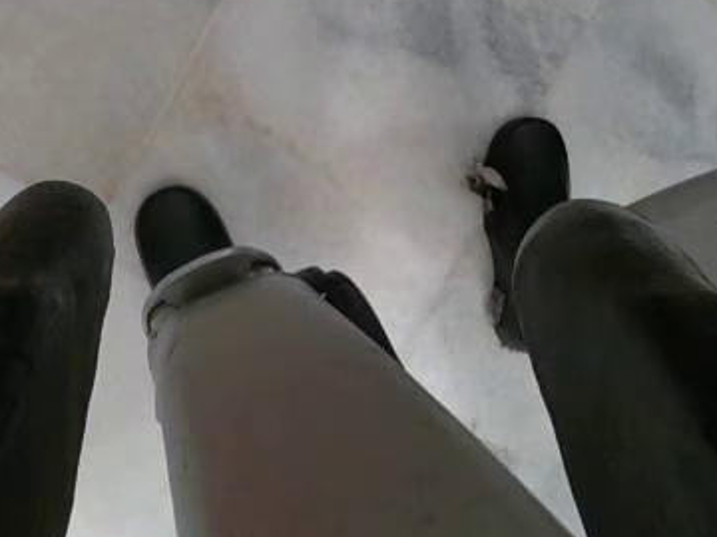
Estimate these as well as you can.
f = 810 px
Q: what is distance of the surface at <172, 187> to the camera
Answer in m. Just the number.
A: 0.620
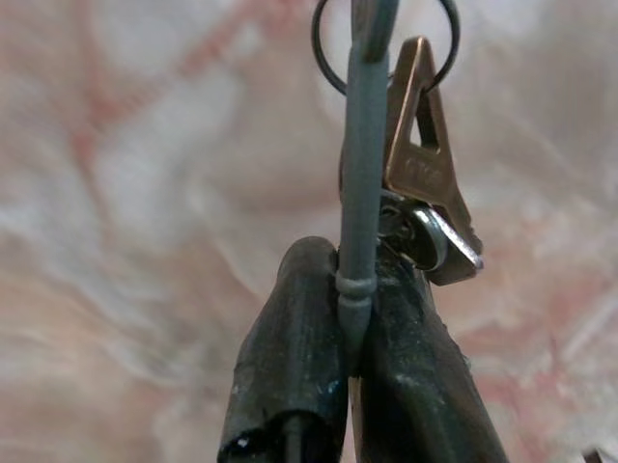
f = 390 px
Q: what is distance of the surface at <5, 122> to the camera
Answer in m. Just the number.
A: 0.134
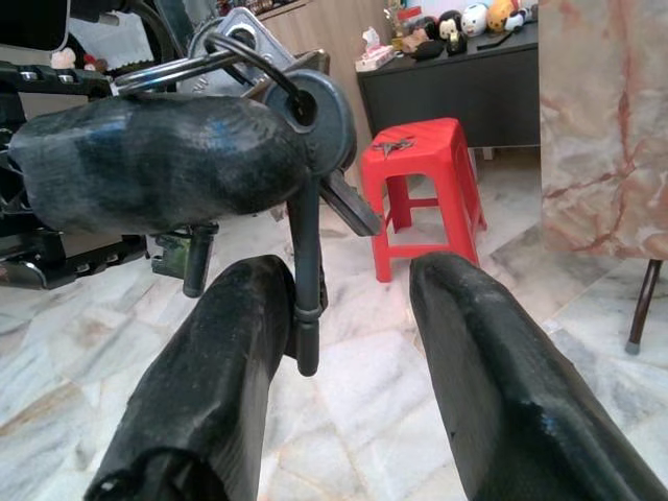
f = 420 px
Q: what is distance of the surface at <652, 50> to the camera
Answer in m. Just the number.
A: 0.707
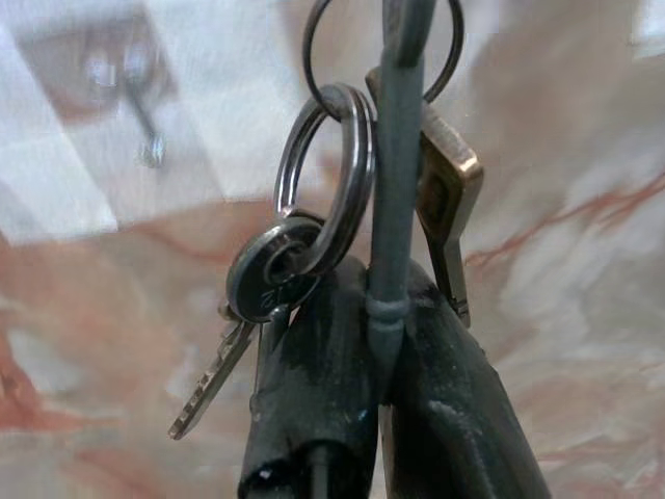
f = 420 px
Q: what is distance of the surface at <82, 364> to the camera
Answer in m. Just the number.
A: 0.174
